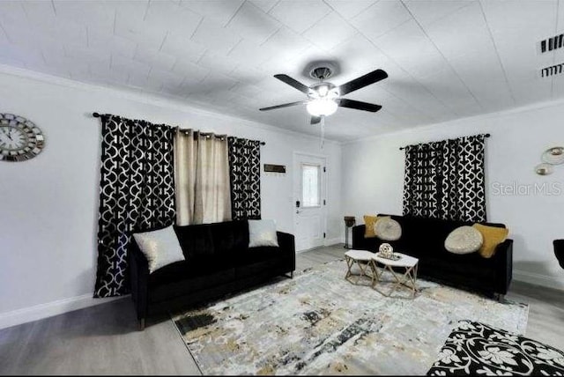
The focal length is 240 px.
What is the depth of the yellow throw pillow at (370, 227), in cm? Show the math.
Edges: (370, 215), (370, 237)
Real span ≈ 38.1 cm
Span in pixels = 237 − 215 = 22 px
Distance from the camera = focal length × real span ÷ span in pixels = 240 × 38.1 ÷ 22 = 415.6 cm
